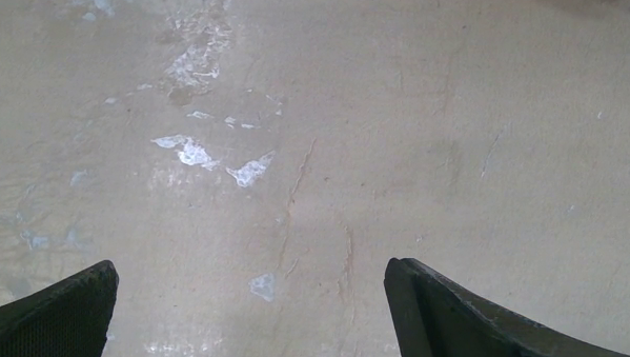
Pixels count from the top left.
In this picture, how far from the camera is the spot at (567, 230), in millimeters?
Somewhere near 279 mm.
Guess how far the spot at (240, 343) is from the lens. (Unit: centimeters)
27.3 cm.
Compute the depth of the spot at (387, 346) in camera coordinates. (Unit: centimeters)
Somewhere near 27.6 cm.
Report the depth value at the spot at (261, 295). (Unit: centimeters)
27.4 cm, roughly.
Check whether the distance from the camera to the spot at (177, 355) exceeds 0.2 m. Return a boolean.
true
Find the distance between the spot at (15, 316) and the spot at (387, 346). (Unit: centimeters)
About 22.9 cm, straight-line.
